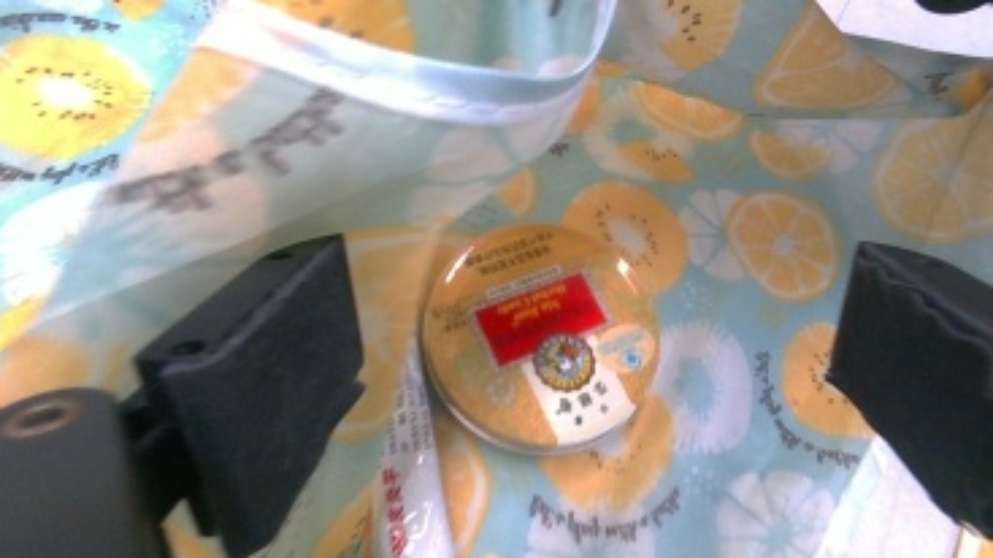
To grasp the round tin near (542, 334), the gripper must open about 6.7 cm.
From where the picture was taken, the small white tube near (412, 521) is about 14.8 cm away.
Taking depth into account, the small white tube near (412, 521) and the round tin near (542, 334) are 6.2 cm apart.
